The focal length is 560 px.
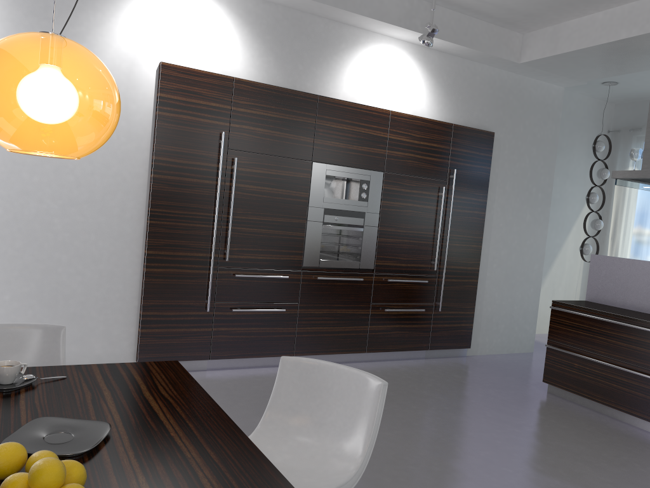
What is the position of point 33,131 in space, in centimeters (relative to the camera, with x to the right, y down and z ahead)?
(-70, -27, 134)

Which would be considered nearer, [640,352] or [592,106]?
[640,352]

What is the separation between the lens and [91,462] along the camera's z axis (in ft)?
4.53

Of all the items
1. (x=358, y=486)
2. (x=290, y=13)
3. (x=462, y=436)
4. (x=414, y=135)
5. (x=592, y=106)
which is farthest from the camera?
(x=592, y=106)

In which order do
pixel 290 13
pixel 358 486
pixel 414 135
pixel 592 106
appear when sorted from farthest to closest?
pixel 592 106 → pixel 414 135 → pixel 290 13 → pixel 358 486

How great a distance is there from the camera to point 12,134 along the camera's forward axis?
1350mm

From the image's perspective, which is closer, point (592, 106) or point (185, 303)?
point (185, 303)

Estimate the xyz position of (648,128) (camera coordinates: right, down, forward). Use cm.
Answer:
(288, -103, 501)

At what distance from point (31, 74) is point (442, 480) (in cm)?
291

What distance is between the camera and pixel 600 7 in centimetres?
501

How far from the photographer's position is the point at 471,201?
6.08 meters

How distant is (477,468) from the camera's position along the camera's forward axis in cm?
341

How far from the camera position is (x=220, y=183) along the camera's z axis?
4721 millimetres

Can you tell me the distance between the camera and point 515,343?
671 cm

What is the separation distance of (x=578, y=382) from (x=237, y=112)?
373cm

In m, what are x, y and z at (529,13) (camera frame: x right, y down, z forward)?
(1.93, -2.17, 5.31)

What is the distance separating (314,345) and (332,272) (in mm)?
709

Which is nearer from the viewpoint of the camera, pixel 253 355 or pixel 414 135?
pixel 253 355

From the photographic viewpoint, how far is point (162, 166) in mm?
4481

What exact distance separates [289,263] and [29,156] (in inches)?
88.0

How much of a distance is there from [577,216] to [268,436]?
23.9 ft

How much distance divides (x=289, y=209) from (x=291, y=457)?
3043 mm

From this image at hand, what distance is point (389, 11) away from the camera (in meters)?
5.08
